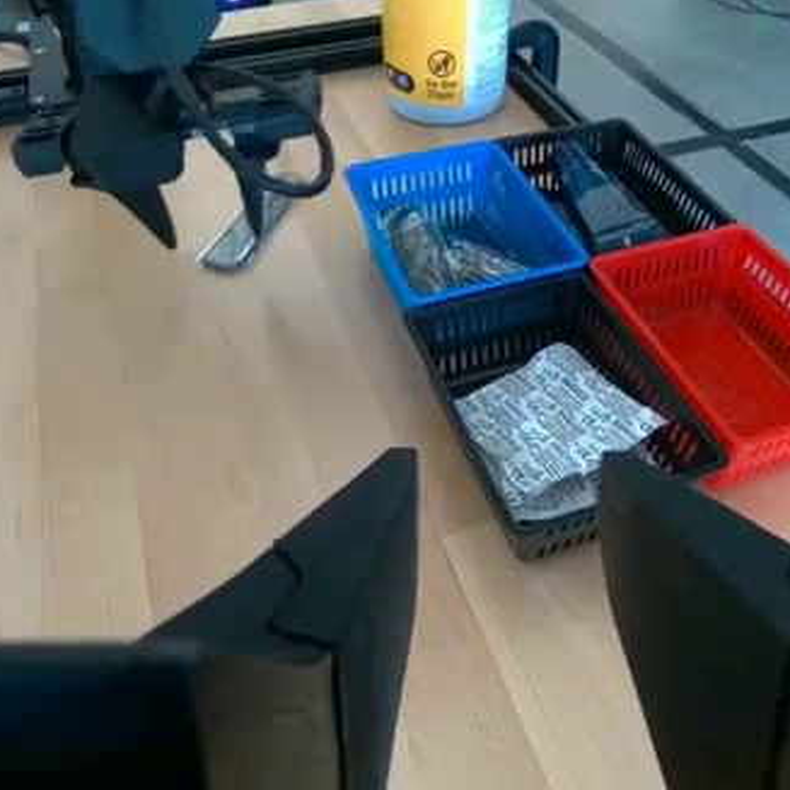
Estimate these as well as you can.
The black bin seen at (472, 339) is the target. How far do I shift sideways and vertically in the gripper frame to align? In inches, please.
0.3 right; 3.8 down
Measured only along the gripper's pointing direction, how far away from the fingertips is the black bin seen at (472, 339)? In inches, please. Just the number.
13.3
